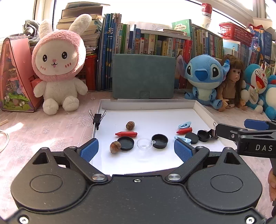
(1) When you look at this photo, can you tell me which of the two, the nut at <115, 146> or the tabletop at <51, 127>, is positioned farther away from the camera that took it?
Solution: That would be the tabletop.
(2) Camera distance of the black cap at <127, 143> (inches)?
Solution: The black cap at <127, 143> sits about 9.8 inches away.
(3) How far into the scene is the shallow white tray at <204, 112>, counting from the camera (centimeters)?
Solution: It's about 35.1 centimeters away.
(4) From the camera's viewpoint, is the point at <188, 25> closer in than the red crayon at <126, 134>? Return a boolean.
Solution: False
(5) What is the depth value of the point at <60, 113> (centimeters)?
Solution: Roughly 31.6 centimeters from the viewpoint.
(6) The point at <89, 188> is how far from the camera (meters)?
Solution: The point at <89, 188> sits about 0.050 meters away.
